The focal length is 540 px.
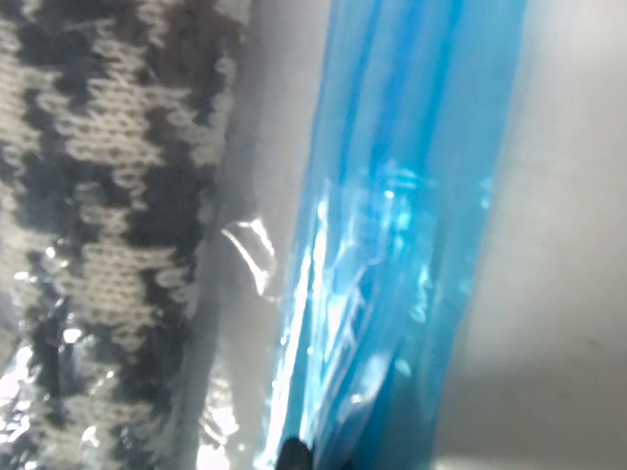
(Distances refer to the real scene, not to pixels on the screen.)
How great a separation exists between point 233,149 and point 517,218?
0.050 m

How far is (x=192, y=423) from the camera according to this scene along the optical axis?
0.377 feet

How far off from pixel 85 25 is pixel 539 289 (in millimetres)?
78

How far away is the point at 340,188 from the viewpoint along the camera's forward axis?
0.295 feet

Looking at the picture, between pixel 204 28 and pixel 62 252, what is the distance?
4.3 cm

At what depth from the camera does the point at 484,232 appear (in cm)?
8.2

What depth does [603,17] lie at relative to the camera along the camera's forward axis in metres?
0.067

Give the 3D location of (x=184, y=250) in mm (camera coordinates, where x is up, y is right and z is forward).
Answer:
(-2, -22, 93)

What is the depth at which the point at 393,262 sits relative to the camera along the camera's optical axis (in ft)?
0.291

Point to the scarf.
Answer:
(70, 82)

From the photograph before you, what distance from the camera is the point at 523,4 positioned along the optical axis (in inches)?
2.87

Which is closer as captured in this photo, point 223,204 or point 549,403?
point 549,403

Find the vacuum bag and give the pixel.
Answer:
(417,18)

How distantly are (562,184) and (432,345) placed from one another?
31 mm

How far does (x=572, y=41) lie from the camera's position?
0.069 metres

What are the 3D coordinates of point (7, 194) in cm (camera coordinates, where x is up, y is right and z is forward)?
(0.7, -5.2, 8.9)

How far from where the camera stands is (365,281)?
0.298 feet

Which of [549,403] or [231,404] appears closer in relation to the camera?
[549,403]
